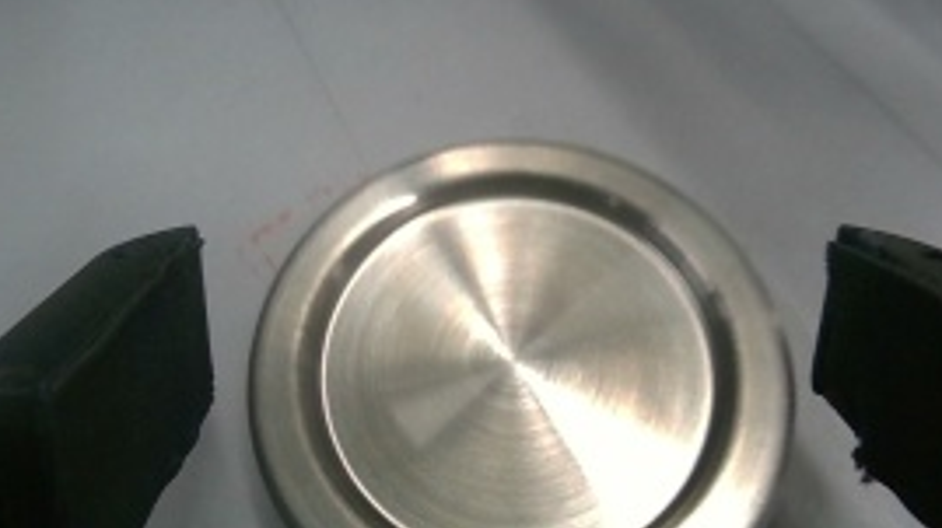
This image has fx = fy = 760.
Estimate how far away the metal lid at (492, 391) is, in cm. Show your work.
Real span ≈ 6.9 cm
Endpoints: (253, 391), (789, 391)
Apparent span = 789 - 253 = 536 px
Depth = focal length * real span / apparent span = 760 * 6.9 / 536 = 9.8 cm
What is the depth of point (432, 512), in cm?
9.3
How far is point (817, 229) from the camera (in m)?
0.130
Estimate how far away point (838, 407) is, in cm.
8.9
